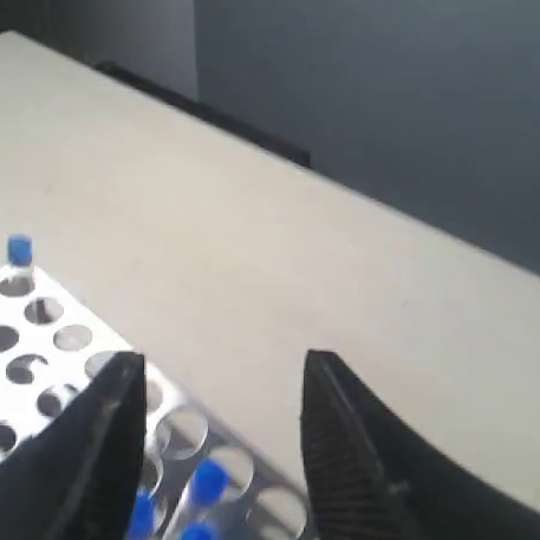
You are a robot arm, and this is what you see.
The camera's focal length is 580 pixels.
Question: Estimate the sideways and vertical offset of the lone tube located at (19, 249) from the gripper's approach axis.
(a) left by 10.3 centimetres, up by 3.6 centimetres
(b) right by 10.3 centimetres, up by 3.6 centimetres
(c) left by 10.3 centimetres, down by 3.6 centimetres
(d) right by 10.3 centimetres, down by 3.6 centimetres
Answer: c

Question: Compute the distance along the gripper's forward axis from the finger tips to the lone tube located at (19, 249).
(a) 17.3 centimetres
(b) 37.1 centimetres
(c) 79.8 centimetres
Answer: a

